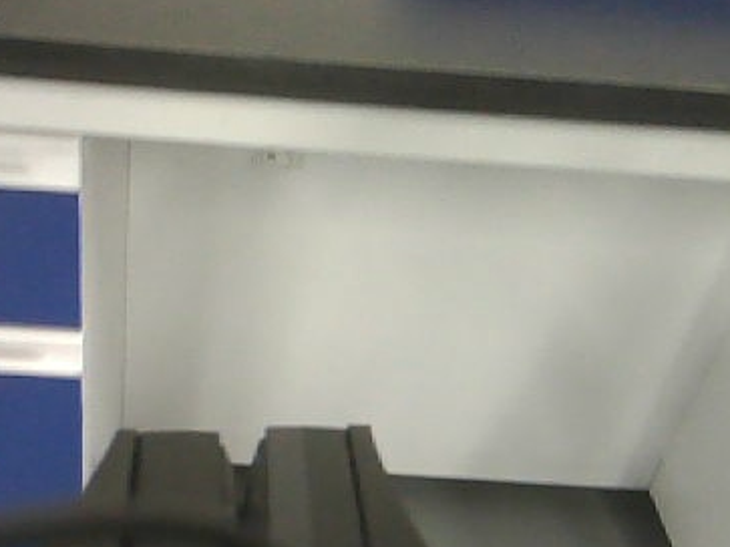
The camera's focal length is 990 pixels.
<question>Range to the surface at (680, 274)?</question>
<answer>Along the camera's viewing axis, the surface at (680, 274) is 45.0in out.</answer>
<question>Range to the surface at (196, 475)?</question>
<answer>Along the camera's viewing axis, the surface at (196, 475) is 4.3in out.</answer>
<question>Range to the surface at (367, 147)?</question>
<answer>Along the camera's viewing axis, the surface at (367, 147) is 21.2in out.</answer>
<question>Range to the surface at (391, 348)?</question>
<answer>Along the camera's viewing axis, the surface at (391, 348) is 46.2in out.</answer>
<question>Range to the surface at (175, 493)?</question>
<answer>Along the camera's viewing axis, the surface at (175, 493) is 4.2in out.</answer>
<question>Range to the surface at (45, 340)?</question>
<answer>Along the camera's viewing axis, the surface at (45, 340) is 24.3in out.</answer>
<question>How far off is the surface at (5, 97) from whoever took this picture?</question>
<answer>The camera sees the surface at (5, 97) at a depth of 19.4in.</answer>
